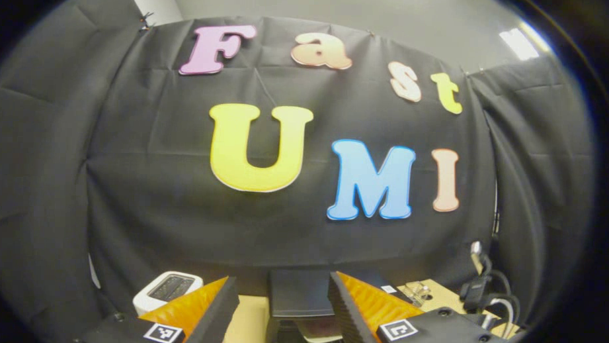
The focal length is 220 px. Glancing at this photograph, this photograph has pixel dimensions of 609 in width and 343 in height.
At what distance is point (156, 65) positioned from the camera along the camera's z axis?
0.63 meters

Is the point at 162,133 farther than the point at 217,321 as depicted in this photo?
Yes

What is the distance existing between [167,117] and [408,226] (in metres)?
1.06

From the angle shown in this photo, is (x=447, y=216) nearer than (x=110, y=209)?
No

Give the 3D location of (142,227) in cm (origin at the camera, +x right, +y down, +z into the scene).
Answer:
(-56.4, 22.1, 55.9)

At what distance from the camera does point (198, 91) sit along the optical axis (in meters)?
0.67

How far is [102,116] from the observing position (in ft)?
1.75

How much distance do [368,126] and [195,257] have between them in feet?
2.76

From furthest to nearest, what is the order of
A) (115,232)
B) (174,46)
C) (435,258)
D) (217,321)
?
(435,258)
(174,46)
(115,232)
(217,321)

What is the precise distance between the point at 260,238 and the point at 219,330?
0.61 m

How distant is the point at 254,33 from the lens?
2.401 feet

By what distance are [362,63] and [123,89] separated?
3.410 ft

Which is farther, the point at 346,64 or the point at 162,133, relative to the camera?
the point at 346,64

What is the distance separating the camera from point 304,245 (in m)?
0.70

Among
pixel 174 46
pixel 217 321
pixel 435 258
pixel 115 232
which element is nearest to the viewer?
pixel 217 321

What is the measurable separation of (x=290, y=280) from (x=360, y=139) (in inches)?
23.39

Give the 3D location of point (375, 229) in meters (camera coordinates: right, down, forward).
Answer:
(0.277, 0.245, 0.753)

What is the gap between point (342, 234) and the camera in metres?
0.73

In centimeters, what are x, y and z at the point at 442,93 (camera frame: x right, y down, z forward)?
(76.5, -48.3, 89.2)

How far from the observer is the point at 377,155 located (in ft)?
2.56

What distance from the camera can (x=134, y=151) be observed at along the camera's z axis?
0.58m

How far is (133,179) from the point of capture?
0.56 meters

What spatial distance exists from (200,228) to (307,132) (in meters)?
0.53
